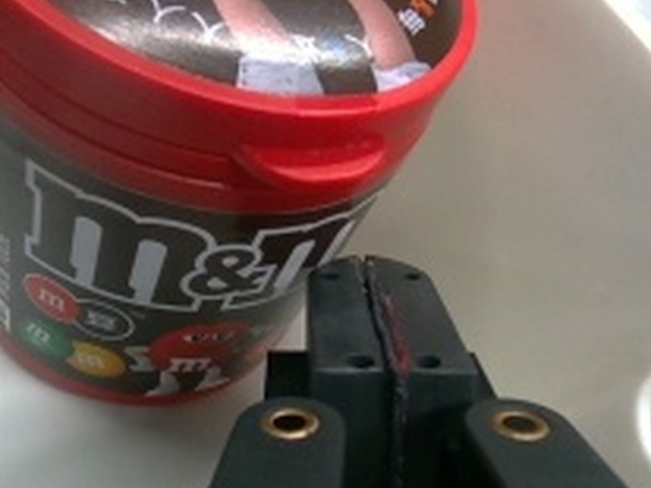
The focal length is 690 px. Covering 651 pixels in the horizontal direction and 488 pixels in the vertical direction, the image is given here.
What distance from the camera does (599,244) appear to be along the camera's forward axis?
9.6 cm

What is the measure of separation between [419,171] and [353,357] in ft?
0.172

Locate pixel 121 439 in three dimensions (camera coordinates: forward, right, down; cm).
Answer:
(11.4, -3.5, 3.3)

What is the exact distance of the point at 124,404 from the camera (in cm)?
11.5

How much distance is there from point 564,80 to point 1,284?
85 mm

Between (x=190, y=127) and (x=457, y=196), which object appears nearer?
(x=190, y=127)

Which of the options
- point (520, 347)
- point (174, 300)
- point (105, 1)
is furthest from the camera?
point (520, 347)

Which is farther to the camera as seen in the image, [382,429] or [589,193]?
[589,193]

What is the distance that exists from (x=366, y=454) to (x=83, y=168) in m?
0.044

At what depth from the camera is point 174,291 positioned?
87mm

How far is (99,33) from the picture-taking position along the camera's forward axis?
0.063 metres

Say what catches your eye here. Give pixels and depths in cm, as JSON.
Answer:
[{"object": "tray wall", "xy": [636, 215], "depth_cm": 9.1}, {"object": "red lid", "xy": [180, 136], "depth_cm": 6.7}]

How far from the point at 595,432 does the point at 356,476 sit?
0.116ft

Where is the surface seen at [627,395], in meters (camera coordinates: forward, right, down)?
(0.089, 0.039, 0.020)

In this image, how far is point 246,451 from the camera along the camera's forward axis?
2.41 inches

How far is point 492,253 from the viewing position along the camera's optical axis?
0.366ft

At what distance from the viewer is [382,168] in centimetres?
8.0

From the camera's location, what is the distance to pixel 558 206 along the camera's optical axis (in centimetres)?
10.0
